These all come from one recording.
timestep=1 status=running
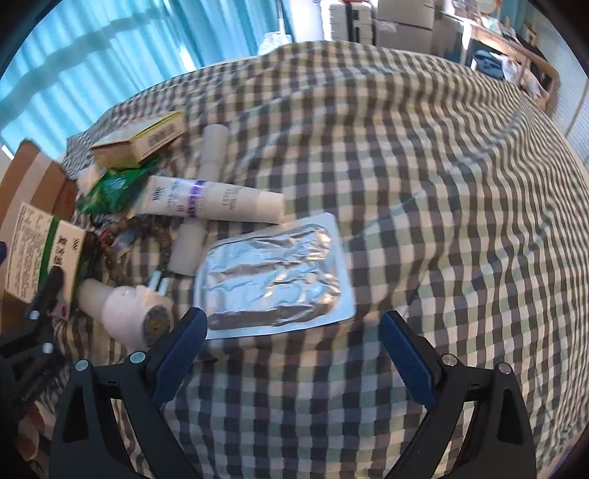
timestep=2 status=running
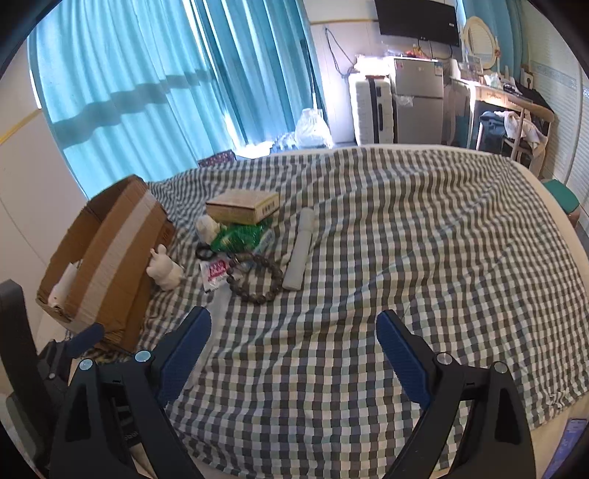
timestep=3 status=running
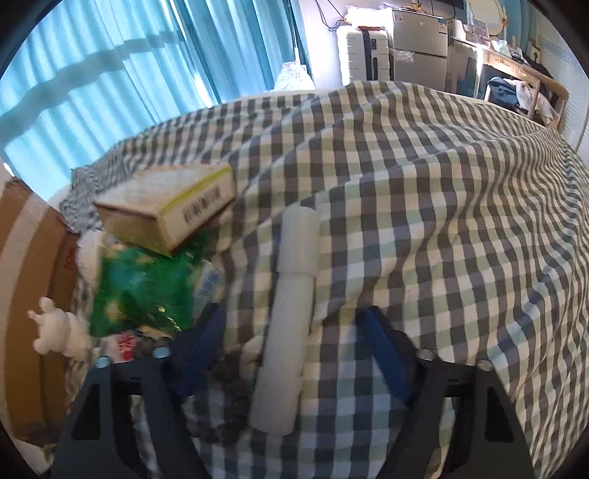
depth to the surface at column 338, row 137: 15.8 cm
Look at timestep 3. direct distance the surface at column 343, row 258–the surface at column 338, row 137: 9.6 cm
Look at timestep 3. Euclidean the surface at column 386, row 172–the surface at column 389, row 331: 9.4 cm
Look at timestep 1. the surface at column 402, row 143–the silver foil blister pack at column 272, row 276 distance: 14.5 cm
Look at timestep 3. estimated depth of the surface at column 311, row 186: 15.1 cm
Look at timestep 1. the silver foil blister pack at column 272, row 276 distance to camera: 12.6 cm
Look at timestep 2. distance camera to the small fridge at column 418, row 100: 118.6 cm
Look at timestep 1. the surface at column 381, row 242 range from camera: 12.4 cm
